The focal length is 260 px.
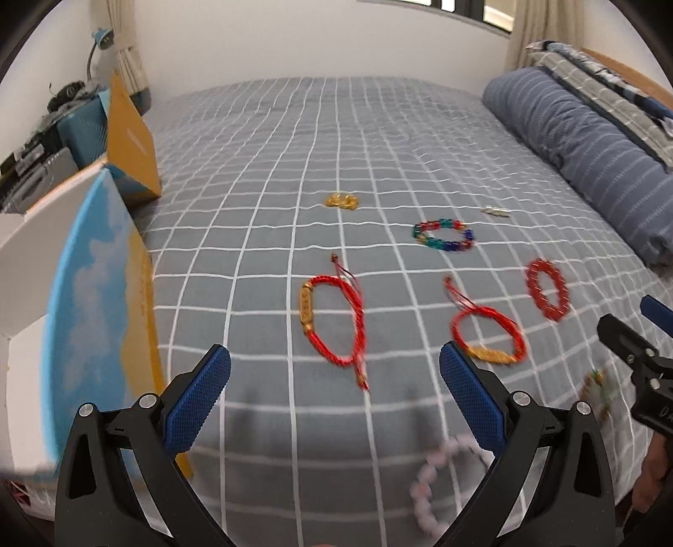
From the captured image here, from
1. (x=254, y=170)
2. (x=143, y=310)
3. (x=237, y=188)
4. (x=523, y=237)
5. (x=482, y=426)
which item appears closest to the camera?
(x=482, y=426)

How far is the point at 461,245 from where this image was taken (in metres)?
0.248

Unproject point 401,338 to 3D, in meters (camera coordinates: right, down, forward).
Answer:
(0.049, 0.046, 0.182)

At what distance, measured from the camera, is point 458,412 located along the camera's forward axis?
0.474 ft

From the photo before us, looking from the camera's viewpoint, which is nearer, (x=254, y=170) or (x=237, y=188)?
(x=237, y=188)

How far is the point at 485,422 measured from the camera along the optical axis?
0.064m

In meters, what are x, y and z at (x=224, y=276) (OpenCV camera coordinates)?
(-0.099, 0.000, 0.220)

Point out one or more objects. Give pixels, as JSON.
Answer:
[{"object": "blurred pink bead bracelet", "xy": [446, 476]}, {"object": "blue-and-yellow box", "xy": [97, 320]}]

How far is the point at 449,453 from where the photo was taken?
0.412 ft

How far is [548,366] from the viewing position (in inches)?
6.29

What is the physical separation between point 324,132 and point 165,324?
49.9 centimetres

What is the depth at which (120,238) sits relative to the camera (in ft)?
0.522

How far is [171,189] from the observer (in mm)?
352

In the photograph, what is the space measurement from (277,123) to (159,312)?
1.863 feet

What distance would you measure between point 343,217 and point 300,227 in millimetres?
49

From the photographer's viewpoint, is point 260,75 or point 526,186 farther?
point 260,75

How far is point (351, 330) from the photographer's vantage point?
18.7 cm

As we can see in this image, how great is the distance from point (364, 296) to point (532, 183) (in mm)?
492
